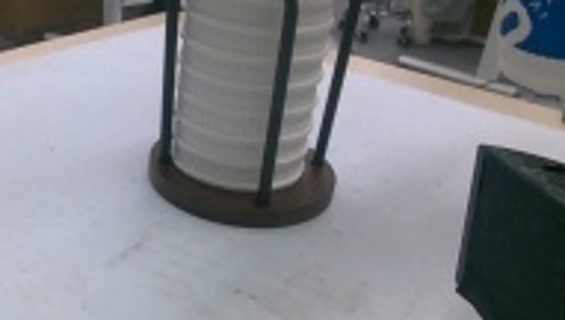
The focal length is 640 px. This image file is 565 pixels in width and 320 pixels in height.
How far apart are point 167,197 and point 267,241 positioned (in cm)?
6.1

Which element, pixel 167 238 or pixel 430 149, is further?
pixel 430 149

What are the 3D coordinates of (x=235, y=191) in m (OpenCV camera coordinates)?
(-0.026, 0.016, 0.341)

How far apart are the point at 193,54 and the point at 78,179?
96 mm

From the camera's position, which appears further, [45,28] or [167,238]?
[45,28]

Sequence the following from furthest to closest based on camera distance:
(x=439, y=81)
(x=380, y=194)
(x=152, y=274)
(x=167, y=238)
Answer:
(x=439, y=81)
(x=380, y=194)
(x=167, y=238)
(x=152, y=274)

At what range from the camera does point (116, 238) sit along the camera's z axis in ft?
0.996

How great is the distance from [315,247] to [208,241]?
0.053m

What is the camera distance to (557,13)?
275 mm

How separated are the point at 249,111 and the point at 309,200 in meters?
0.061

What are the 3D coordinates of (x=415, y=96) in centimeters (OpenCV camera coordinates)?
(10.8, -5.3, 56.8)

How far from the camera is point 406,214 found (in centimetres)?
37.7

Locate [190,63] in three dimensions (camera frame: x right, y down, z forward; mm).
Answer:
(-48, -50, 331)

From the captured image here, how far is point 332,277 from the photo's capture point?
0.308 metres

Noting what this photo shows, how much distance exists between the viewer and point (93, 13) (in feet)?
9.037

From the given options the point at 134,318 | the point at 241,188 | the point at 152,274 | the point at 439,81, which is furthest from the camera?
the point at 439,81

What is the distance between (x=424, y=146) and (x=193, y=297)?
0.248 m

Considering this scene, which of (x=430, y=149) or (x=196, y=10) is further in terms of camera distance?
(x=430, y=149)

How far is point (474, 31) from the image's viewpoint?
142.08 inches

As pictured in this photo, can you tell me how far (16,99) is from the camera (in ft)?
1.426

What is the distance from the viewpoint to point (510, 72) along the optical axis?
0.987ft

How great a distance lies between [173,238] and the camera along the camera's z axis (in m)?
0.312

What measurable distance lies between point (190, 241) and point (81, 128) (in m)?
0.143
